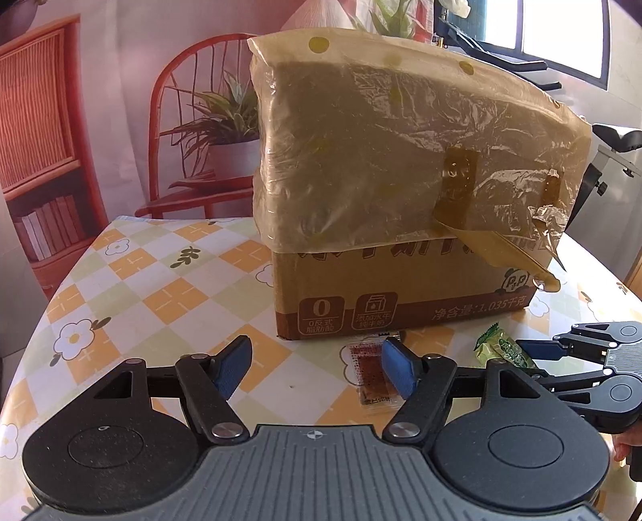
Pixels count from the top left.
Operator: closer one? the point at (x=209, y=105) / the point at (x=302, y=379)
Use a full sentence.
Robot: Between the point at (x=209, y=105) and the point at (x=302, y=379), the lens is nearest to the point at (x=302, y=379).
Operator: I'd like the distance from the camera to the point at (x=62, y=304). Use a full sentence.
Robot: Judging by eye, the point at (x=62, y=304) is 266 mm from the camera.
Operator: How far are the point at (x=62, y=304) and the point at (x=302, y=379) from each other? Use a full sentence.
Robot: Going straight from the point at (x=62, y=304) to the point at (x=302, y=379) covers 302 mm.
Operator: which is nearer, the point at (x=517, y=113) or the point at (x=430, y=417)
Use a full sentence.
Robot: Of the point at (x=517, y=113) and the point at (x=430, y=417), the lower depth value goes to the point at (x=430, y=417).
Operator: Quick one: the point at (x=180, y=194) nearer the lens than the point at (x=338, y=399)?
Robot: no
